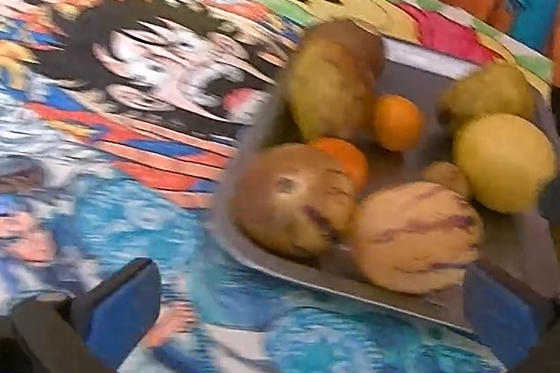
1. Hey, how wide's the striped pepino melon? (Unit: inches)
2.1 in
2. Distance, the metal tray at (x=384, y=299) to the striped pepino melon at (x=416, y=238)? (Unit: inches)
1.1 in
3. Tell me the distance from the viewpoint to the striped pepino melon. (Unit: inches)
8.5 in
